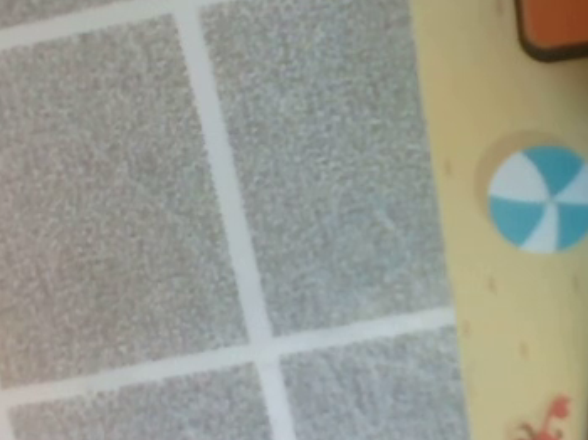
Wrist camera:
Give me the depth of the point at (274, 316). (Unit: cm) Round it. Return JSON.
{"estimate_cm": 14}
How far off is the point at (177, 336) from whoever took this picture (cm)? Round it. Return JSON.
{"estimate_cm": 14}
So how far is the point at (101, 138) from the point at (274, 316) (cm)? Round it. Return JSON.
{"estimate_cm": 3}
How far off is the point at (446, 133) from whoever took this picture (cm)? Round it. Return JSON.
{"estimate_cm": 12}
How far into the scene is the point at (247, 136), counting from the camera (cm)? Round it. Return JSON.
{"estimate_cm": 14}
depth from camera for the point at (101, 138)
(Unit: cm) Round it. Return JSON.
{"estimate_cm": 14}
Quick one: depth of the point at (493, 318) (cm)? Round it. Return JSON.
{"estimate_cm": 13}
